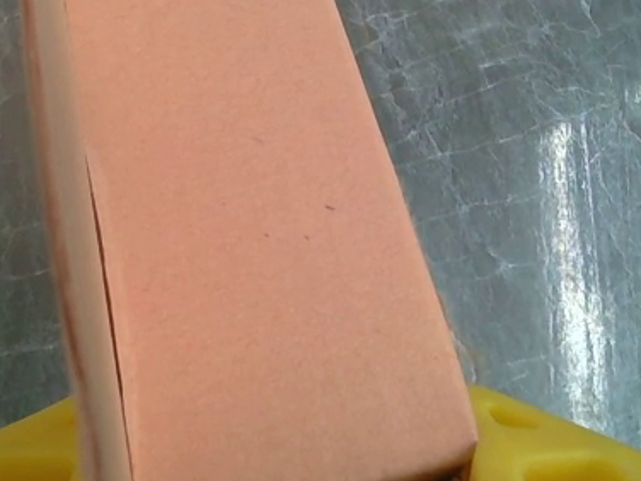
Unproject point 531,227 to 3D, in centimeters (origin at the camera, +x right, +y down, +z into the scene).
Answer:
(6.5, -0.4, 21.2)

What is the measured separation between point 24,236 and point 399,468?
15.9 cm

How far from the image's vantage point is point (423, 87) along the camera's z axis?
21.9 centimetres

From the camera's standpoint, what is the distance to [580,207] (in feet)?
0.705

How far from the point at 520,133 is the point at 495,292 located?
0.173 ft

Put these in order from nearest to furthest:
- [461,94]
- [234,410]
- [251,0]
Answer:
1. [234,410]
2. [251,0]
3. [461,94]

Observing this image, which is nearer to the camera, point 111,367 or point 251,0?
point 111,367

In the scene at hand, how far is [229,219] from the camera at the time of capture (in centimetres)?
7.8

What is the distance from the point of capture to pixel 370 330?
75mm

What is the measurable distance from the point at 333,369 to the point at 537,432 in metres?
0.026

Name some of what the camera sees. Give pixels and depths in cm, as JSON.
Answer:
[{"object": "box", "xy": [244, 193], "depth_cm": 7.9}, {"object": "table", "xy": [635, 21], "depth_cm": 23.2}]

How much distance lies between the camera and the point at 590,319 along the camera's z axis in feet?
0.680

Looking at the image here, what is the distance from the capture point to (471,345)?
0.202m

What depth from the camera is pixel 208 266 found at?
7.5 centimetres

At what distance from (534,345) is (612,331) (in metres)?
0.025

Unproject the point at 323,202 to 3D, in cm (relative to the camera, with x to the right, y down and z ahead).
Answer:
(0.0, -0.5, 8.1)

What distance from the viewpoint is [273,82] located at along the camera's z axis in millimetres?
86
